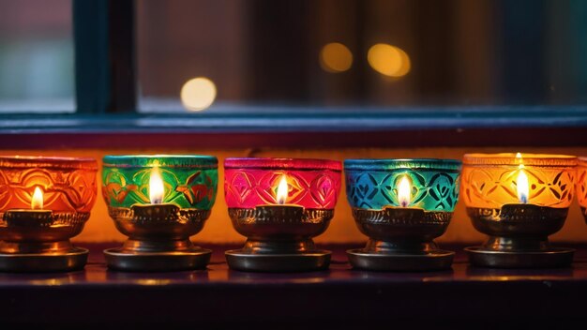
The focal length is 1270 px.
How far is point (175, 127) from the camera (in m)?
0.917
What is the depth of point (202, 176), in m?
0.808
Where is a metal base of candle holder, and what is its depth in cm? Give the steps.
Pixel: (519, 237)
Edge pixels: (466, 247), (574, 249)
Size in pixels = √((574 - 466)² + (249 - 247)²) = 108 px
Physical size ≈ 7.0 cm
Depth = focal length · physical size / size in pixels = 1270 · 7.0 / 108 = 82.3 cm
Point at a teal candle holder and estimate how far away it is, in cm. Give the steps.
Pixel: (401, 211)
Edge pixels: (396, 270), (407, 159)
Size in pixels = √((407 - 396)² + (270 - 159)²) = 112 px
Physical size ≈ 7.0 cm
Depth = focal length · physical size / size in pixels = 1270 · 7.0 / 112 = 79.4 cm
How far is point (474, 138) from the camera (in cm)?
91.5
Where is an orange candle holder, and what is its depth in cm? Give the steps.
Pixel: (519, 207)
Edge pixels: (515, 154), (522, 267)
Size in pixels = √((522 - 515)² + (267 - 154)²) = 113 px
Physical size ≈ 7.3 cm
Depth = focal length · physical size / size in pixels = 1270 · 7.3 / 113 = 82.0 cm
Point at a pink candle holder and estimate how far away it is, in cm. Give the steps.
Pixel: (280, 211)
Edge pixels: (267, 271), (293, 158)
Size in pixels = √((293 - 267)² + (271 - 158)²) = 116 px
Physical size ≈ 7.3 cm
Depth = focal length · physical size / size in pixels = 1270 · 7.3 / 116 = 79.9 cm
